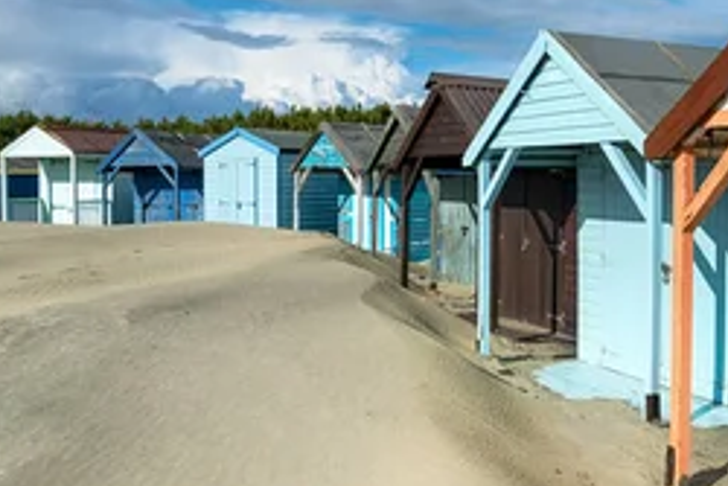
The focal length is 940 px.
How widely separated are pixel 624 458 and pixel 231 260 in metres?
13.5

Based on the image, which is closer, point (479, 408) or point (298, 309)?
point (479, 408)

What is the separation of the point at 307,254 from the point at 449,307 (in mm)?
4648

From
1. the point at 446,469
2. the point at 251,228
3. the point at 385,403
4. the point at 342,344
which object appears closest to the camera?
the point at 446,469

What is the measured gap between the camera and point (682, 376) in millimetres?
6853

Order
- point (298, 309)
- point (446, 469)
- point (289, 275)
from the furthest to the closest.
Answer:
point (289, 275)
point (298, 309)
point (446, 469)

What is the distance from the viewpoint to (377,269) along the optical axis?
20720mm

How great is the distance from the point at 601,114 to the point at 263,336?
16.0 feet

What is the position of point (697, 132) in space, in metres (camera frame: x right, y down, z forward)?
(2.40, -0.79, 6.52)

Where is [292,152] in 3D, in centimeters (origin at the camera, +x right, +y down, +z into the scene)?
(-206, -272, 2856)

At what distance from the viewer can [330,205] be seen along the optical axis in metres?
28.6

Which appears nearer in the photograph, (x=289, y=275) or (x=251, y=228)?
(x=289, y=275)

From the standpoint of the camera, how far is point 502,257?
621 inches

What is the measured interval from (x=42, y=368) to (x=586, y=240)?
6.67 m

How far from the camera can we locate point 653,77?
10481mm

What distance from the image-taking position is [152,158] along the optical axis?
106 feet

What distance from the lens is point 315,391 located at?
30.2 feet

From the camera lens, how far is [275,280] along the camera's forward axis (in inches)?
656

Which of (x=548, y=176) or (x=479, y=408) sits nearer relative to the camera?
(x=479, y=408)

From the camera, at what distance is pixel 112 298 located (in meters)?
14.8

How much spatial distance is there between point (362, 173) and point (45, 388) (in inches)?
602

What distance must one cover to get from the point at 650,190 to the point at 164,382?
518 centimetres

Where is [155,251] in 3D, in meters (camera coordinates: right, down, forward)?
(-4.87, 0.19, 23.23)
